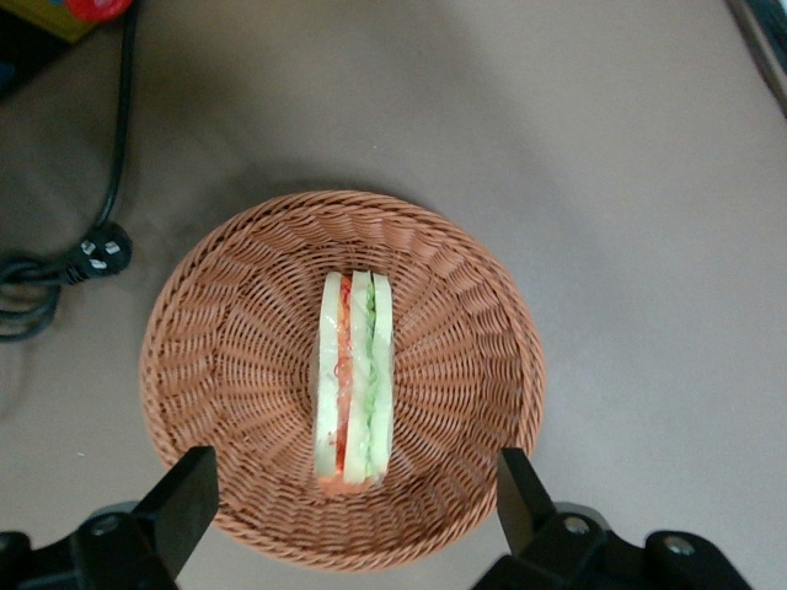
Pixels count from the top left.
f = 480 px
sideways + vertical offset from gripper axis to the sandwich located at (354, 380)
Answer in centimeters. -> Left 1.4 centimeters / down 2.1 centimeters
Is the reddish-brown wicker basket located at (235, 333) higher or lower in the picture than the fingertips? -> Higher
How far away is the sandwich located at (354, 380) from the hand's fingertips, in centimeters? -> 14.0 centimeters
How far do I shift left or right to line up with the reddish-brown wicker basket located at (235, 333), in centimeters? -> Left 11.5 centimeters
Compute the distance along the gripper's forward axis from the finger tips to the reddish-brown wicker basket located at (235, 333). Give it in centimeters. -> 21.8 centimeters
